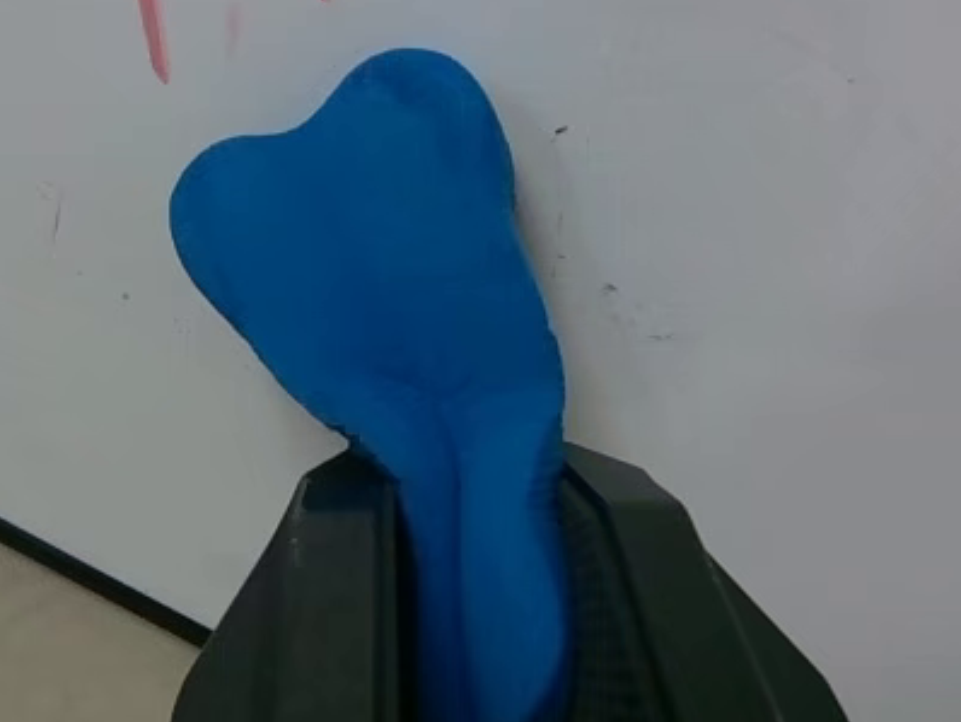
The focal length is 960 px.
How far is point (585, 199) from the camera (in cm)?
10.3
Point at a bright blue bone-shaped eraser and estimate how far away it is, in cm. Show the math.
Pixel: (351, 240)
Edge pixels: (309, 120), (564, 699)
Span in pixels = √((564 - 309)² + (699 - 120)²) = 633 px
True span ≈ 6.1 cm
Depth = focal length · true span / span in pixels = 960 · 6.1 / 633 = 9.3 cm
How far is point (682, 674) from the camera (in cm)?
6.5
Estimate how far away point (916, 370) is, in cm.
10.1
